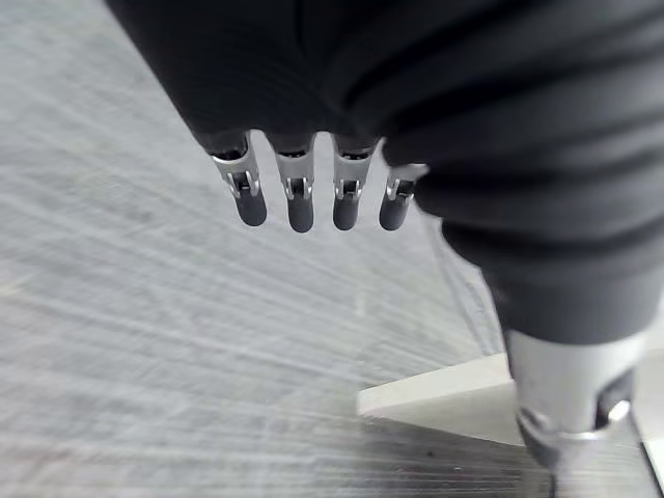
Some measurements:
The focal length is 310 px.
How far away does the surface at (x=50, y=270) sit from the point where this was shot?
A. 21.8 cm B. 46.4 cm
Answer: B. 46.4 cm
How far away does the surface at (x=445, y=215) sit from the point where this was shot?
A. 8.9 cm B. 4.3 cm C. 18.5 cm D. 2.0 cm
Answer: A. 8.9 cm
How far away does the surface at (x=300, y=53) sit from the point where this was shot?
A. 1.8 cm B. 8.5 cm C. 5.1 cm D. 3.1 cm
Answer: B. 8.5 cm
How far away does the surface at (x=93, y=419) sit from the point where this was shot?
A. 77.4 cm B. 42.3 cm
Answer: B. 42.3 cm
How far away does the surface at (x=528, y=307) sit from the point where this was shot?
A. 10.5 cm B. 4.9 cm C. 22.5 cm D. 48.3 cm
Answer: A. 10.5 cm
